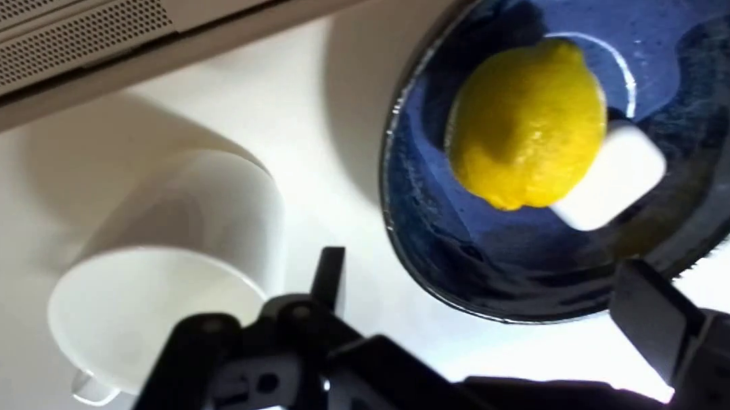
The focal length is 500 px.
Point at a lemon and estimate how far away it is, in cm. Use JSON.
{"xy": [528, 119], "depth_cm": 20.4}
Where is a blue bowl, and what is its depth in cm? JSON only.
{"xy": [690, 32], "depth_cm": 23.0}
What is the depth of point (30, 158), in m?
0.266
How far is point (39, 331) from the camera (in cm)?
34.0
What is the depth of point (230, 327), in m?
0.107
